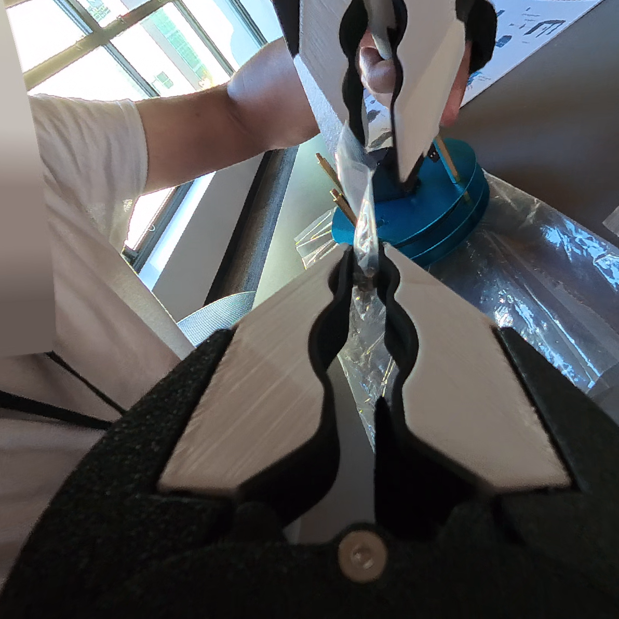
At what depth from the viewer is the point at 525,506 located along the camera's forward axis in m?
0.06

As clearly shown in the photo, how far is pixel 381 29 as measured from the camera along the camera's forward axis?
0.19 metres

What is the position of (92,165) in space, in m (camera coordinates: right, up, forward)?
(-0.200, 0.137, 0.421)

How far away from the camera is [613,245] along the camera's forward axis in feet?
0.67

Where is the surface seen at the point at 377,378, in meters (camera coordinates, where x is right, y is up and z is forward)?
(0.044, -0.043, 0.261)

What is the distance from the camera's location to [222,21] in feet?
13.42

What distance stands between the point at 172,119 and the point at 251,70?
0.09m

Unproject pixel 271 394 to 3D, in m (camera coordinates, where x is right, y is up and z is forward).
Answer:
(-0.006, -0.016, 0.081)

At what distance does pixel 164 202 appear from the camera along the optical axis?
259.6 centimetres

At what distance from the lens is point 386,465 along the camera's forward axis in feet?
0.72

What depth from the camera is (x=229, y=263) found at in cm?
247.8

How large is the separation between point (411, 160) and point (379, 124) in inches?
15.94

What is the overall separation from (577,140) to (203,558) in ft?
1.11

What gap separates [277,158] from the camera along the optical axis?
3.18 meters

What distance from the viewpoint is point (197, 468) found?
0.231 feet
